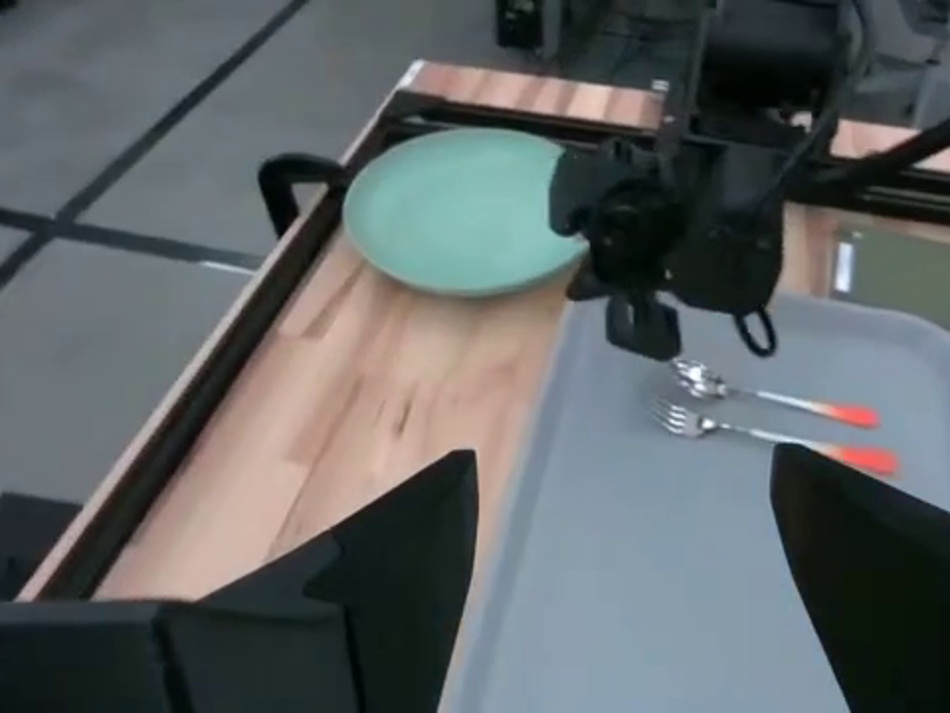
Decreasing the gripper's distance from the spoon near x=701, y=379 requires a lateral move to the right.
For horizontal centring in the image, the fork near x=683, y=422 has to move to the left.
